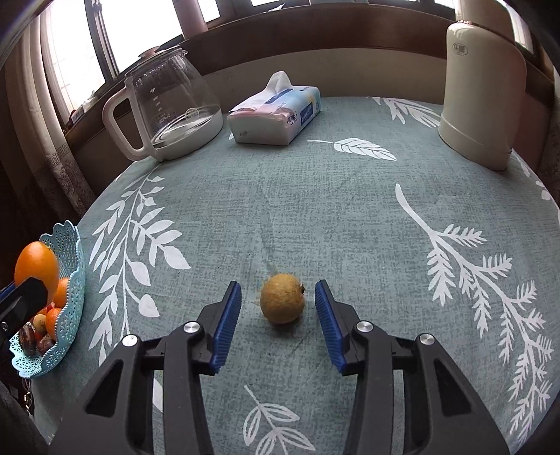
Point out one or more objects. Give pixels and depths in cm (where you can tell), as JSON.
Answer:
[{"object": "basket", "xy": [73, 273]}, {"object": "small brownish-yellow round fruit", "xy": [281, 303], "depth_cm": 11.1}]

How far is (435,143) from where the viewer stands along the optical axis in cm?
20.8

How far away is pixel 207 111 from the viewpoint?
0.31 metres

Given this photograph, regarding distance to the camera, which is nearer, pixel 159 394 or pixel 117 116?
pixel 159 394

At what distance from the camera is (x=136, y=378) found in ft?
0.15

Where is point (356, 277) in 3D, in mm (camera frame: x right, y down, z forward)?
(50, 29, 131)

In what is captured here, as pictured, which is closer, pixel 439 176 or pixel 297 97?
pixel 439 176

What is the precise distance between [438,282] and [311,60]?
1.544ft

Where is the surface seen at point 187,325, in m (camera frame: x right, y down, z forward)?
(-0.036, 0.038, 0.076)

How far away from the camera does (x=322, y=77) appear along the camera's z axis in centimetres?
37.8

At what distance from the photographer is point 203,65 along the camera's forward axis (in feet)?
1.28

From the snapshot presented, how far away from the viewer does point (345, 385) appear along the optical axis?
91mm

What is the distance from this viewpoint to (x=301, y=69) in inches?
14.73

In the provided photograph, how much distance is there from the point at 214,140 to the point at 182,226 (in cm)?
20.2

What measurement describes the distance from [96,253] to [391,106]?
1.640ft

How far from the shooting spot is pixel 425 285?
0.372ft

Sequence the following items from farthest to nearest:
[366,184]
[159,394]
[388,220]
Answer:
[366,184], [388,220], [159,394]

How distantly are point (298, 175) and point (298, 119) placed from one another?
105mm
